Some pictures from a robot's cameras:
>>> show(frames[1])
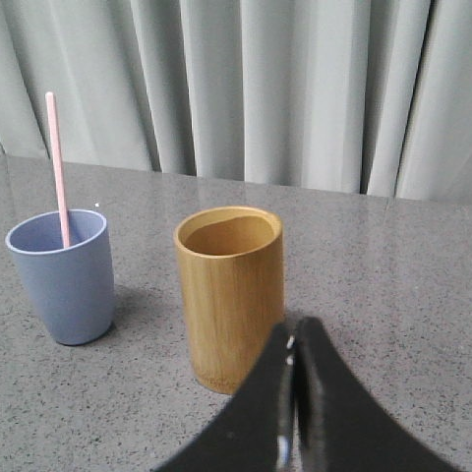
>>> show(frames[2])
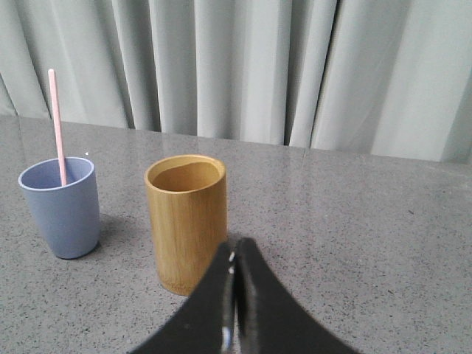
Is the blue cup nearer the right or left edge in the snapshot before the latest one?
Left.

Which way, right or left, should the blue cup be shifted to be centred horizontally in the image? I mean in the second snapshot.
Right.

